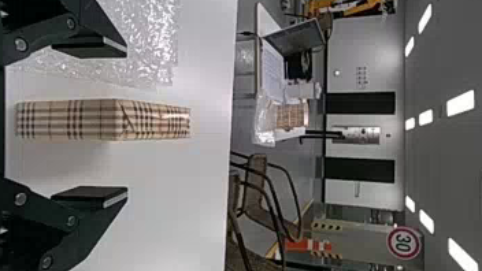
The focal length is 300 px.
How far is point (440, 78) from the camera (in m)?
5.98
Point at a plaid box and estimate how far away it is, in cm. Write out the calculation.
Position in the image: (111, 119)
Opposite edges: (103, 100), (103, 140)
Size in the image = 140 - 100 = 40 px
True size ≈ 2.9 cm
Distance = focal length · true size / size in the image = 300 · 2.9 / 40 = 21.8 cm
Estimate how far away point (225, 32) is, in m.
0.66
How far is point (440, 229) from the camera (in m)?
5.70
